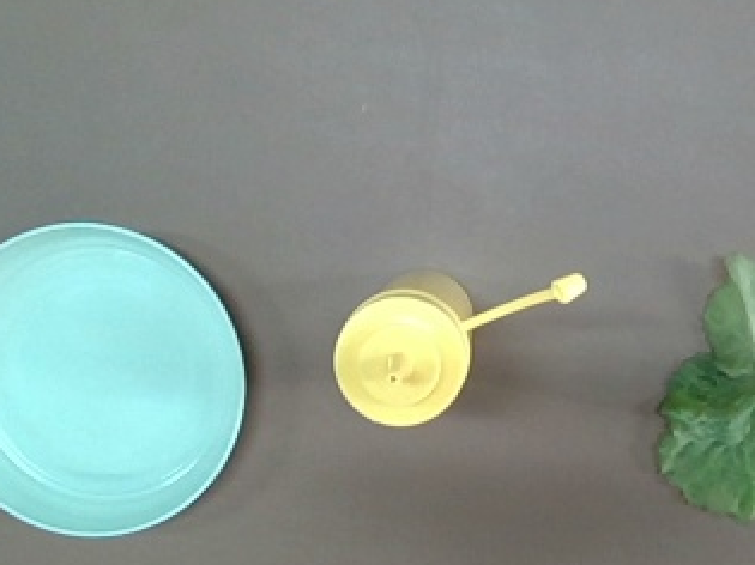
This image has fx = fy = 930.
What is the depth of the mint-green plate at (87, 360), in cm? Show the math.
Physical size ≈ 19.7 cm
Opposite edges: (87, 223), (87, 535)
Size in the image = 535 − 223 = 312 px
Depth = focal length × physical size ÷ size in the image = 930 × 19.7 ÷ 312 = 58.7 cm
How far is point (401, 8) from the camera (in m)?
0.58
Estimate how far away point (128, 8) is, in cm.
58.0
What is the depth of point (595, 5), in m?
0.58
